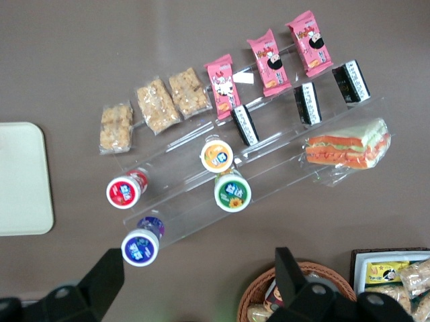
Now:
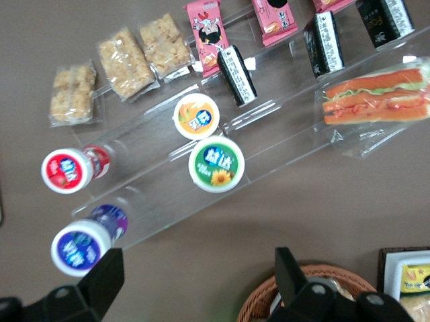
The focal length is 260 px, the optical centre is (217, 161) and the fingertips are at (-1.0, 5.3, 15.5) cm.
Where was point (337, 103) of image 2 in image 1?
[315, 149]
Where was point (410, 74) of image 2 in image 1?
[357, 141]
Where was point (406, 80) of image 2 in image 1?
[355, 144]
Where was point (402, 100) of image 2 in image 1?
[353, 155]
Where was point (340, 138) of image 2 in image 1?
[318, 171]
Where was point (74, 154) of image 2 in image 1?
[129, 181]
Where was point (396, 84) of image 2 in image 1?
[349, 146]
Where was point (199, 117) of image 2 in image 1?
[218, 157]
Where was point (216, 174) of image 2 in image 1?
[232, 200]
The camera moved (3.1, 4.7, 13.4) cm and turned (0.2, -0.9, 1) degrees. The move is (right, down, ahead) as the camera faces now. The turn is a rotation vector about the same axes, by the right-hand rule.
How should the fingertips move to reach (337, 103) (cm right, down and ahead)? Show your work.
Match in image 1: (315, 149)
Lens distortion: small
Without the rotation = (315, 149) rotated by (-0.2, 0.9, -1) degrees = (319, 148)
Disparity in y = 148 - 103 = 45 px
Pixels from centre = 148 - 161 = -13 px
Depth = (focal length * move down - pixels from centre * move ahead) / disparity = (260 * 4.7 - (-13) * 13.4) / 45 = (1222 - (-174.2)) / 45 = 1396.2 / 45 = 31.0 cm
Right of the camera ≈ 14.4 cm
Down from the camera ≈ -7.0 cm
Offset = (right, down, depth) - fingertips = (14.4, -7.0, 31.0) - (-1.0, 5.3, 15.5) = (15.4, -12.3, 15.5) cm
Would closing now pinch that exact spot? no
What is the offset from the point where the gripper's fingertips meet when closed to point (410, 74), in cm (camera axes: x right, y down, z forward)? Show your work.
Match in image 1: (357, 141)
Lens distortion: small
Without the rotation = (357, 141) rotated by (-0.2, 0.9, -1) degrees = (362, 139)
Disparity in y = 139 - 74 = 65 px
Pixels from centre = 139 - 161 = -22 px
Depth = (focal length * move down - pixels from centre * move ahead) / disparity = (260 * 4.7 - (-22) * 13.4) / 65 = (1222 - (-294.8)) / 65 = 1516.8 / 65 = 23.3 cm
Right of the camera ≈ 17.5 cm
Down from the camera ≈ -8.0 cm
Offset = (right, down, depth) - fingertips = (17.5, -8.0, 23.3) - (-1.0, 5.3, 15.5) = (18.5, -13.3, 7.8) cm
Would closing now pinch that exact spot? no
